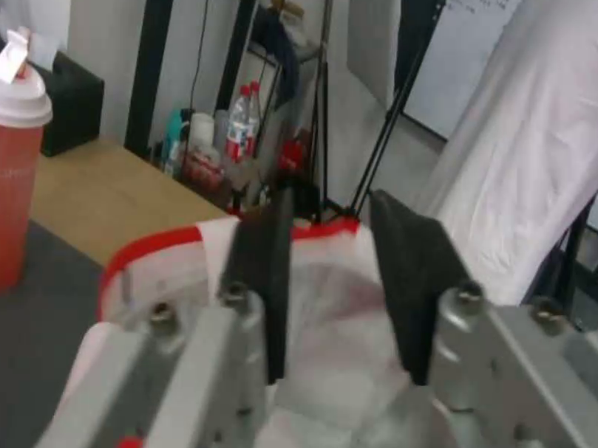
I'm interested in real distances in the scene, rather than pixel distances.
Based on this photo, what's the distance between the spot at pixel x=419, y=102 and the spot at pixel x=134, y=192?
1.997 meters.
Need to know the nearer one: the spot at pixel x=196, y=75 or the spot at pixel x=134, y=192.
The spot at pixel x=134, y=192.
From the camera's point of view, which is nearer: the spot at pixel x=74, y=159 or the spot at pixel x=419, y=102?
The spot at pixel x=74, y=159.
Is the spot at pixel x=340, y=8 less than 5 meters away from where the picture was taken?
Yep.
Determine the distance from the spot at pixel x=196, y=75 to the spot at pixel x=340, y=8.
1.703 meters.
Please compare the spot at pixel x=429, y=119 and the spot at pixel x=148, y=74 and say which is nearer to the camera.
The spot at pixel x=148, y=74.
